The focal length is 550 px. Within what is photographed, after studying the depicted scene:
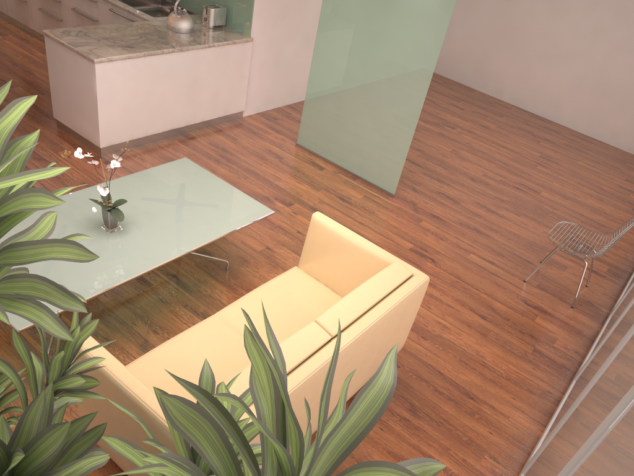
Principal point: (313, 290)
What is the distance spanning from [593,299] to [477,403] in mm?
1985

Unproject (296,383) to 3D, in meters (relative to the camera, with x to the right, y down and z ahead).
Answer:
(-0.07, 0.40, 2.38)

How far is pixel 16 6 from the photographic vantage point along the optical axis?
709cm

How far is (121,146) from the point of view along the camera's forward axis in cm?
525

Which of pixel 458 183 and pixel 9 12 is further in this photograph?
pixel 9 12

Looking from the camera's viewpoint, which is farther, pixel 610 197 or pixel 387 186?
pixel 610 197

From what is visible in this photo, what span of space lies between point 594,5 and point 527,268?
4.95m

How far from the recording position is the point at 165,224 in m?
3.52

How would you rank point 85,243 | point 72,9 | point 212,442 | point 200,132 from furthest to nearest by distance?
1. point 72,9
2. point 200,132
3. point 85,243
4. point 212,442

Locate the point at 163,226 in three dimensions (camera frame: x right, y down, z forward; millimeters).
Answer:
(-953, -412, 3492)

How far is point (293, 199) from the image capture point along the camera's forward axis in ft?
17.0

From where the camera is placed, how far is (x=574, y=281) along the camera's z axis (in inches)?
197

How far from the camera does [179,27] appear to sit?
5.46 metres

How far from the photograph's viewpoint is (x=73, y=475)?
1.65m

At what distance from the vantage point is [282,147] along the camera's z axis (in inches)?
236

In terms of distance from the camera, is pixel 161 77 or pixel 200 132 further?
pixel 200 132

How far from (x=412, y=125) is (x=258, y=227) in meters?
1.78

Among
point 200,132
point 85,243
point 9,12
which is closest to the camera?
point 85,243

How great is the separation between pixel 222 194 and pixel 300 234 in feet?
3.29

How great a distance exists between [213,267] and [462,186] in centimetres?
327

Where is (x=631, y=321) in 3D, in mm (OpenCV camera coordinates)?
(1566, 152, 2691)

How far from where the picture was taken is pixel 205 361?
4.91ft

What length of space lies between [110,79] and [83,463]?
4.27 metres
